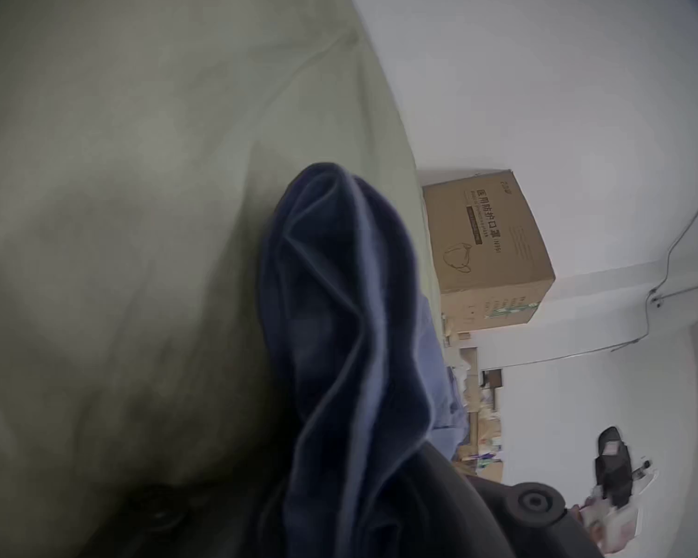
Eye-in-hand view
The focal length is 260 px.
Prompt: Is the spot at pixel column 528, row 466 further back in the scene than the spot at pixel column 516, row 308? Write 1 for yes and 0 for no.
Response: 1

Prompt: Looking at this photo, would you say the spot at pixel column 509, row 451 is nearer to the camera than the spot at pixel column 536, row 308? Write 1 for yes and 0 for no.
Response: 0

Prompt: Tell me the distance from the viewpoint to the spot at pixel column 523, row 470. Use a full sentence.
Response: Seen from the camera, the spot at pixel column 523, row 470 lies at a depth of 2.15 m.

Prompt: Guess how far the spot at pixel column 556, row 354 is from the lens. Use a full sentence.
Response: The depth of the spot at pixel column 556, row 354 is 2.58 m.

Prompt: Find out if the spot at pixel column 543, row 345 is farther than 1.7 m from the camera
Write 1 for yes and 0 for no.
Response: 1

Prompt: Distance of the spot at pixel column 516, row 308 relative to the spot at pixel column 556, row 354? Use a full sentence.
Response: The spot at pixel column 556, row 354 and the spot at pixel column 516, row 308 are 2.53 m apart.

